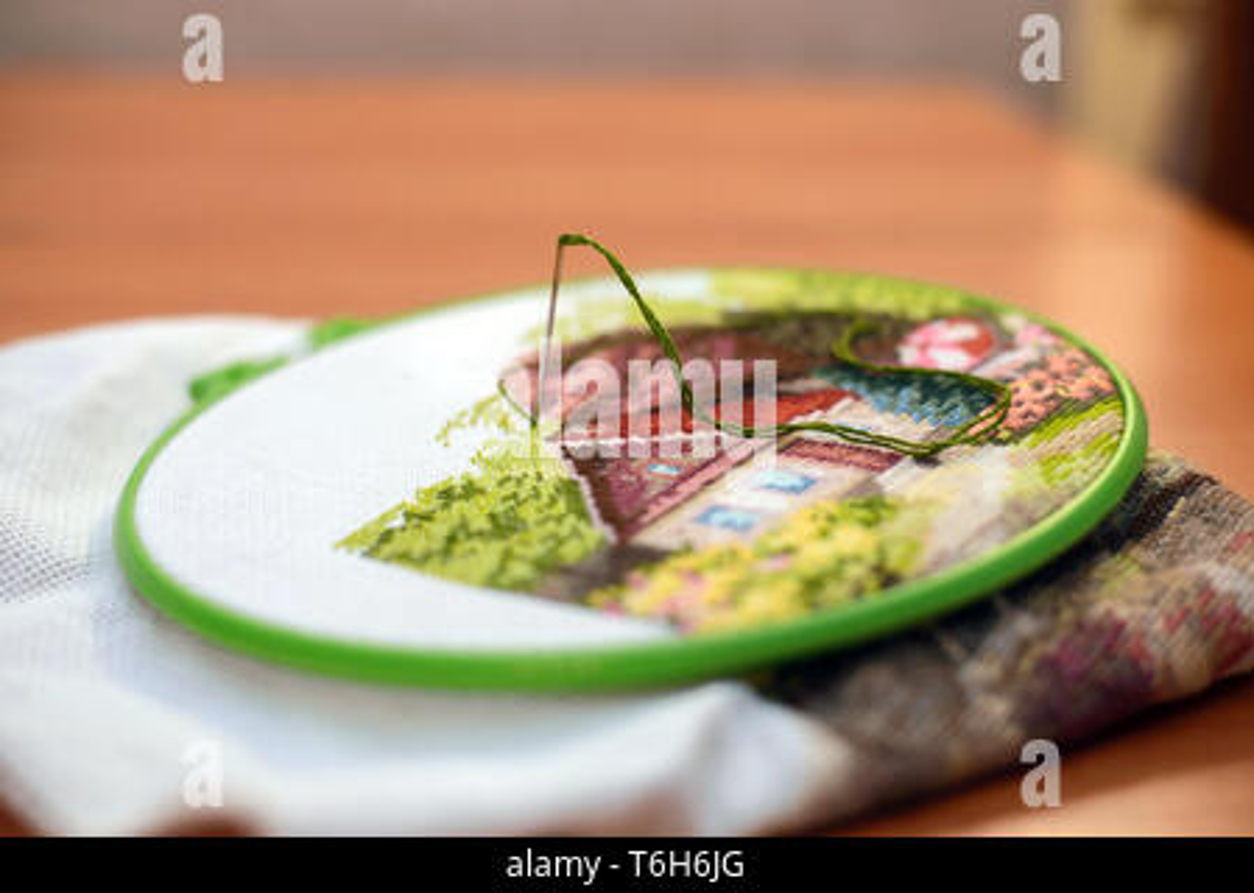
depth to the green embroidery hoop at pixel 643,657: 40.6 centimetres.
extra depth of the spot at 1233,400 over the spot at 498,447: 10.6 centimetres.
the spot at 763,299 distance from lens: 59.3 centimetres.
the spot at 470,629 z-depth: 41.5 centimetres.
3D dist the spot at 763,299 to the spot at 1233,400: 13.5 centimetres.
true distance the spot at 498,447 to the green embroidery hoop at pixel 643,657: 10.4 centimetres.
